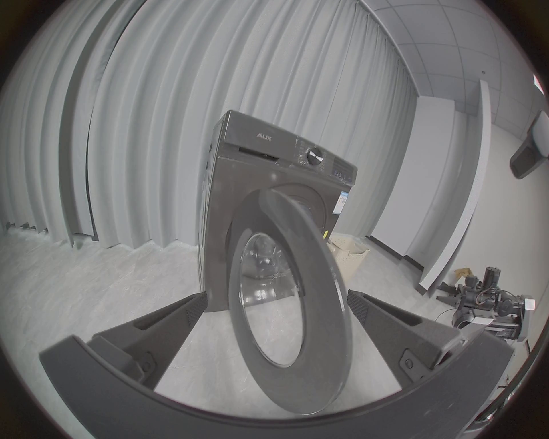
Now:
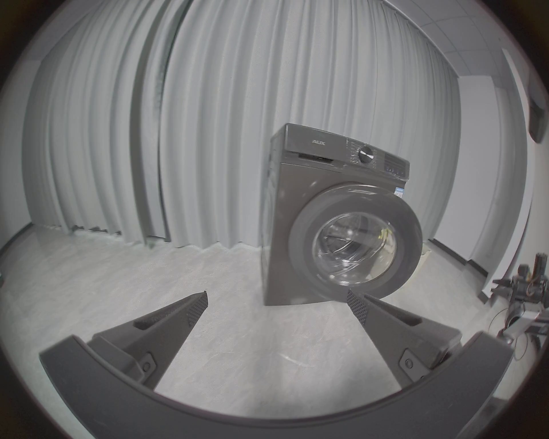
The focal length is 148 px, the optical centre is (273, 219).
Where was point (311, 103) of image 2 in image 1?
[266, 95]
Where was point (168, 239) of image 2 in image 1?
[96, 237]
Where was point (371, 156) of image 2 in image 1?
[320, 158]
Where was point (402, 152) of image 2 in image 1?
[349, 156]
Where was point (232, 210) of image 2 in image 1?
[166, 205]
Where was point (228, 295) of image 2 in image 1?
[164, 303]
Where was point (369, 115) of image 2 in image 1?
[323, 117]
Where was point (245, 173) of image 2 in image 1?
[183, 162]
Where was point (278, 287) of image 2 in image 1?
[217, 293]
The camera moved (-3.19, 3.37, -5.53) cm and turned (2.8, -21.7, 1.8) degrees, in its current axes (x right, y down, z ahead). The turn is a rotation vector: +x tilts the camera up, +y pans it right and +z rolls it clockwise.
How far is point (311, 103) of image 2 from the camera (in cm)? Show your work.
Same point in image 1: (266, 95)
Lens distortion: too large to triangulate
Depth by eye ≈ 84.5 cm
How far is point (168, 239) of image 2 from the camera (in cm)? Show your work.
Same point in image 1: (96, 237)
Lens distortion: too large to triangulate
Depth by eye ≈ 111.5 cm
